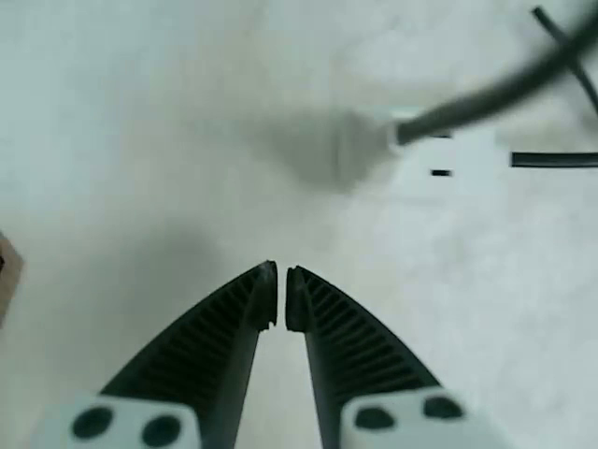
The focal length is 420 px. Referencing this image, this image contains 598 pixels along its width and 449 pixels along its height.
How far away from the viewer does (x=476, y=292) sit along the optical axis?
6.21 inches

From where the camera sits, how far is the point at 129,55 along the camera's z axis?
0.150 m

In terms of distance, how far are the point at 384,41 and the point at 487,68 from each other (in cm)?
3.9

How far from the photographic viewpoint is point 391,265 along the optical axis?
0.156 meters

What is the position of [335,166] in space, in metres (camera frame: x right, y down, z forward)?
(0.010, -0.021, 0.154)

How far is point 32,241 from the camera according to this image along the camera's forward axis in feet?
0.493

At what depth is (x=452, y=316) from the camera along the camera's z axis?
15.8cm

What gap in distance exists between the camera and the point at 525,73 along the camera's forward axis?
0.157 metres

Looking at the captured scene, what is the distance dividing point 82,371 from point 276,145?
10.7 centimetres

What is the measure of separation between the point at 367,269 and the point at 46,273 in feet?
0.379

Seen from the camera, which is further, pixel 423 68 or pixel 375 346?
pixel 423 68

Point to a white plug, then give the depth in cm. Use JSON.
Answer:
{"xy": [369, 140], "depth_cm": 15.5}

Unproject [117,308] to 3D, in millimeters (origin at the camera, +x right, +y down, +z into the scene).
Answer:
(-69, 30, 152)

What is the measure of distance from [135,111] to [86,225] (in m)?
0.044

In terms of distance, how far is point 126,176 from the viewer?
0.496ft

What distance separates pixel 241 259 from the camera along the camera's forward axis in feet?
0.505

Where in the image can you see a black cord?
(495, 89)
